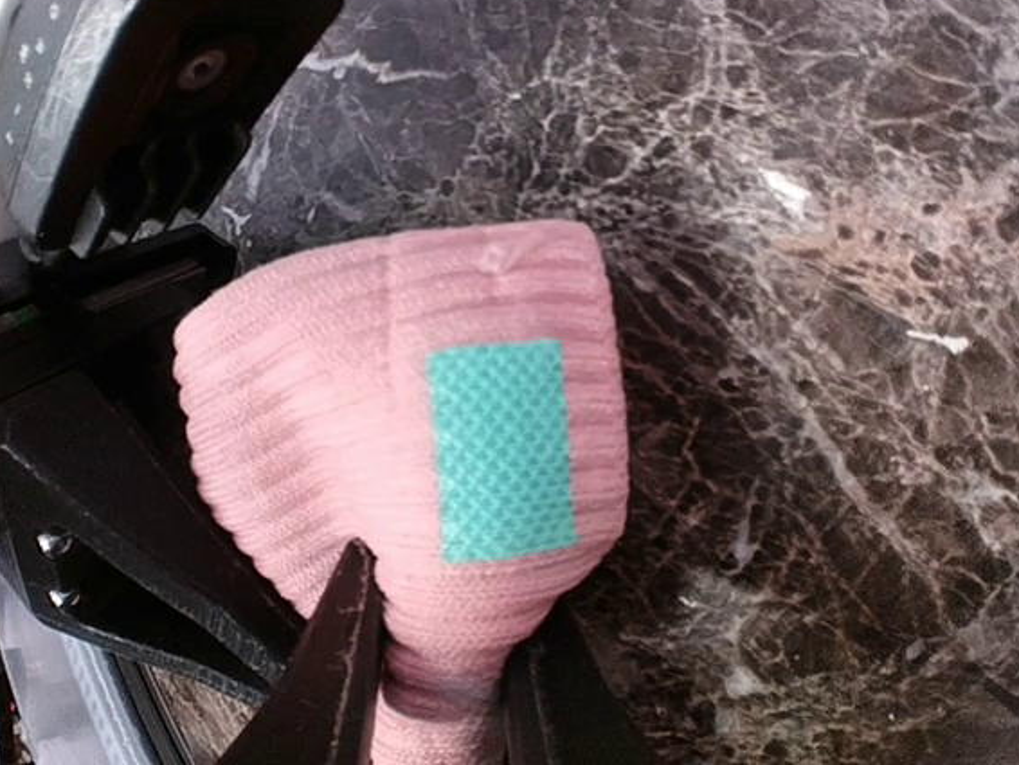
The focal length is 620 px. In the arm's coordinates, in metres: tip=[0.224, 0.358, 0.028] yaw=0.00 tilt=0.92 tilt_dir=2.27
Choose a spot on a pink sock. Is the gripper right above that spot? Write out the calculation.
Pink sock: pixel (402, 423)
Where the gripper would land: (444, 554)
Offset right in the image ≈ 0.007 m (measured parallel to the ground, though from here the point appears left of the landing spot)
Offset up in the image ≈ 0.020 m
Image right, in the arm's axes = (cos(yaw), sin(yaw)) = (cos(0.00), sin(0.00)) = (1.000, 0.000)
Image up, in the arm's axes = (-sin(yaw), cos(yaw)) = (0.000, 1.000)
Move = offset right × image right + offset up × image up = 0.007 × (1.000, 0.000) + 0.020 × (0.000, 1.000) = (0.007, 0.020) m
New position = tip + move = (0.224, 0.358) + (0.007, 0.020) = (0.231, 0.378) m
Length of the move = √(0.007² + 0.020²) = 0.021 m
Lined up (within 0.02 m)? 0.021 ≥ 0.02, so no
